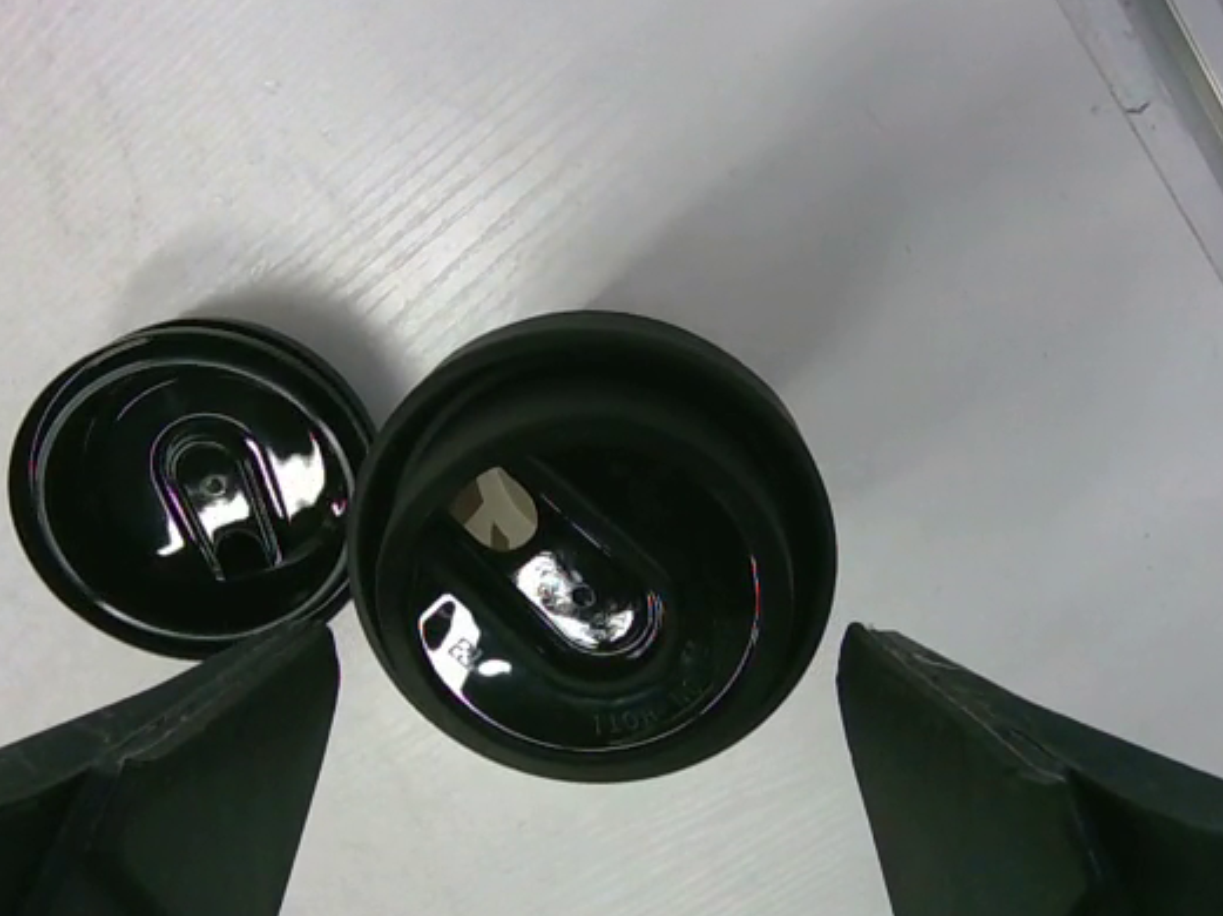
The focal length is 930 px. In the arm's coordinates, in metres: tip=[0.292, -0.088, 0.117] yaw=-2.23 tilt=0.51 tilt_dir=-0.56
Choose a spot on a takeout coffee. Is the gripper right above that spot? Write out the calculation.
Takeout coffee: pixel (592, 546)
Where the gripper would land: (573, 561)
Error right in the picture ~ 0.003 m
Error up in the picture ~ 0.004 m
Picture right, in the arm's axes = (cos(yaw), sin(yaw)) = (cos(-2.23), sin(-2.23)) = (-0.612, -0.790)
Picture up, in the arm's axes = (-sin(yaw), cos(yaw)) = (0.790, -0.612)
Move = error right * picture right + error up * picture up = 0.003 * (-0.612, -0.790) + 0.004 * (0.790, -0.612) = (0.001, -0.005) m
New position = tip + move = (0.292, -0.088) + (0.001, -0.005) = (0.293, -0.093) m
Length of the move = sqrt(0.001**2 + (-0.005)**2) = 0.005 m
Lined up (within 0.02 m)? 0.005 < 0.02, so yes
